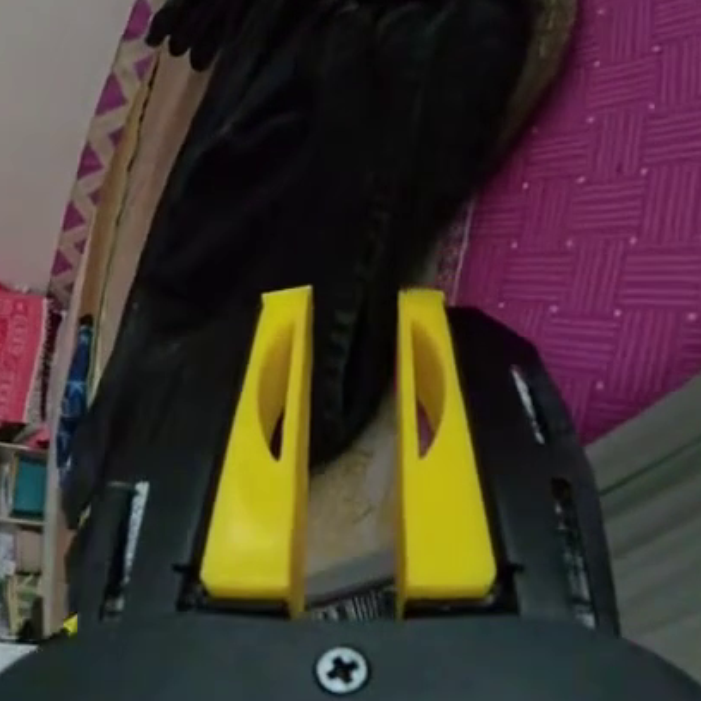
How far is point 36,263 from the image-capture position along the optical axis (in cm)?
311.2

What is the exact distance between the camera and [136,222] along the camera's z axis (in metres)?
1.12

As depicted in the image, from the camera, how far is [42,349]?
3.18 m

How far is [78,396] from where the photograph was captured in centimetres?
120.7
